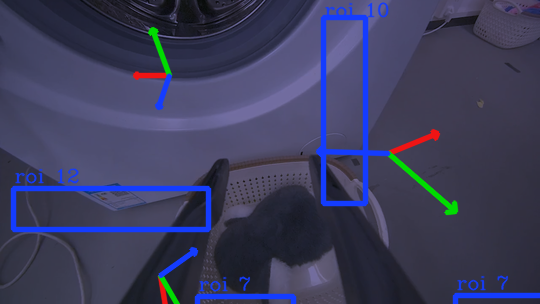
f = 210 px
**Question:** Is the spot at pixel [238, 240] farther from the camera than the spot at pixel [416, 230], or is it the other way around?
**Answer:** the spot at pixel [416, 230]

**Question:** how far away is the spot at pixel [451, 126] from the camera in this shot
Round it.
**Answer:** 60 centimetres

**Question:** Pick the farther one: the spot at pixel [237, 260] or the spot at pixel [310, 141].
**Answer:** the spot at pixel [310, 141]

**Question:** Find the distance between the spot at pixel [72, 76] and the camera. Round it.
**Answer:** 24 centimetres

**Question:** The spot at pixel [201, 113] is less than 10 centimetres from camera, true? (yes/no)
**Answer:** no

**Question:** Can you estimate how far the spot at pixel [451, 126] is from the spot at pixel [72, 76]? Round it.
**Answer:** 87 centimetres

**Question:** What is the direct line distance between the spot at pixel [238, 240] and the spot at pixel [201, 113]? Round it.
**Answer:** 22 centimetres

